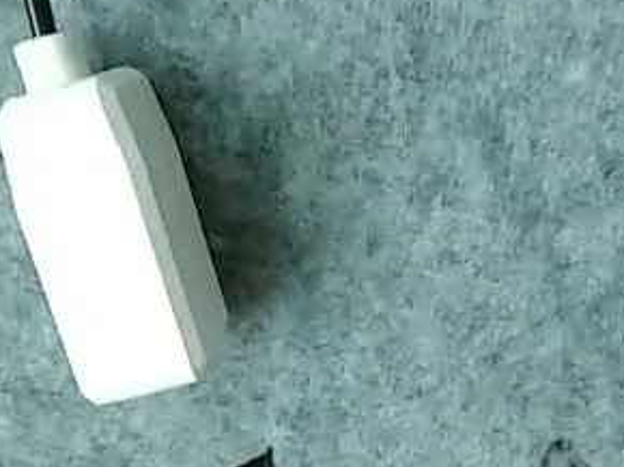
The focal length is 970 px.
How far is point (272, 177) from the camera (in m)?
0.170
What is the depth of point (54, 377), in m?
0.188
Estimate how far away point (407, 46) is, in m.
0.160
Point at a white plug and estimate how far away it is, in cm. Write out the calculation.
Pixel: (91, 153)
Endpoints: (53, 35), (159, 389)
Apparent size = sqrt((159 - 53)^2 + (389 - 35)^2) = 370 px
Physical size: about 5.6 cm
Depth = focal length * physical size / apparent size = 970 * 5.6 / 370 = 14.7 cm
